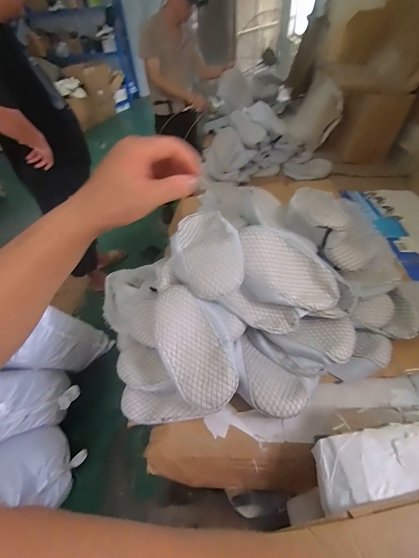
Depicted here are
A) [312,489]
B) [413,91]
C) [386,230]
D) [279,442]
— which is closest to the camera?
[312,489]

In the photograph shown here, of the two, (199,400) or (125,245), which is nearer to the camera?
(199,400)

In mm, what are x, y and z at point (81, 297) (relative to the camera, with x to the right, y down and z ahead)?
(-997, 147, 2186)

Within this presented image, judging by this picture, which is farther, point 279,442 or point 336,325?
point 336,325

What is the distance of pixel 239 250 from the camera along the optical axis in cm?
75.2

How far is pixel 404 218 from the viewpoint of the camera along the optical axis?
1.24 meters

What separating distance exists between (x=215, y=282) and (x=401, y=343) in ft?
1.87

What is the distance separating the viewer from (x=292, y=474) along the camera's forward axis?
628 millimetres

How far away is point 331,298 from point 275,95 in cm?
214.5

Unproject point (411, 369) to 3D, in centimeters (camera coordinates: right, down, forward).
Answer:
(54.6, 24.6, 75.6)

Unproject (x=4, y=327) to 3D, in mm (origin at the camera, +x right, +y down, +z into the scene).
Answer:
(-198, 46, 269)

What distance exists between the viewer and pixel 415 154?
4.837ft

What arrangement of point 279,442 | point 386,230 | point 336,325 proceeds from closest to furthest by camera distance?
1. point 279,442
2. point 336,325
3. point 386,230

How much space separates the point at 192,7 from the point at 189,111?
55.8 cm

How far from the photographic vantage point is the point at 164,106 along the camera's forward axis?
2066 millimetres

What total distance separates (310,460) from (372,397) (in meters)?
0.25

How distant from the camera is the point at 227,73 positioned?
188.9cm

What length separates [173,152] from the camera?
274mm

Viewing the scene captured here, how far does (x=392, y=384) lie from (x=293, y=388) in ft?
0.89

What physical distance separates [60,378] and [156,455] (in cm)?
86.0

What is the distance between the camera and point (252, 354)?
795mm

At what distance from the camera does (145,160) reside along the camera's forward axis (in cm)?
25.9

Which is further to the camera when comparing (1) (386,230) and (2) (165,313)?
(1) (386,230)
